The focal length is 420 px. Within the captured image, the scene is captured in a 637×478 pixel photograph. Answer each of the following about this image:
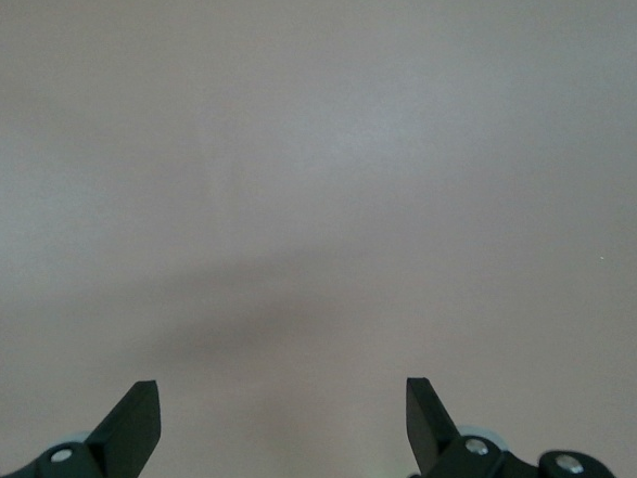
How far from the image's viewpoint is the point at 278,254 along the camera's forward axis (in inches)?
26.01

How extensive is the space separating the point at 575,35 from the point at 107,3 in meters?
0.69

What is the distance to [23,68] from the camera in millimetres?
624

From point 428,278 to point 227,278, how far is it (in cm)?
31.7

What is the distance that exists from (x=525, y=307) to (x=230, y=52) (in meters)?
0.60

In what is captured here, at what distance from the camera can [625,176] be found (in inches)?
25.11

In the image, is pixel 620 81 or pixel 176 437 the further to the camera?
pixel 176 437

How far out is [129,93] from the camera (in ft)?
2.06

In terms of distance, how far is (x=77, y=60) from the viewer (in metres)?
0.62

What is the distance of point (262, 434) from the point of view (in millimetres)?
702

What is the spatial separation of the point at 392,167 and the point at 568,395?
1.532 feet

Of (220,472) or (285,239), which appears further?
(220,472)

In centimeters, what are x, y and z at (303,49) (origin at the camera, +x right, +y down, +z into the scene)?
(-2.3, -28.2, 61.7)

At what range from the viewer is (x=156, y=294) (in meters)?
0.67

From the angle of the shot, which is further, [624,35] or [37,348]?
[37,348]

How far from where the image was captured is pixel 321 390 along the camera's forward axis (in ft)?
2.26

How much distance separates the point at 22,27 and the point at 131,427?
2.399ft

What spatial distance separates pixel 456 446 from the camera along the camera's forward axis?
0.11m

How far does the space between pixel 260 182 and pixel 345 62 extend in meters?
0.22

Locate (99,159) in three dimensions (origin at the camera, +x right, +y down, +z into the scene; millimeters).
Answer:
(-341, -123, 642)

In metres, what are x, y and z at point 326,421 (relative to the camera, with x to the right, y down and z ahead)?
(0.012, 0.302, 0.697)
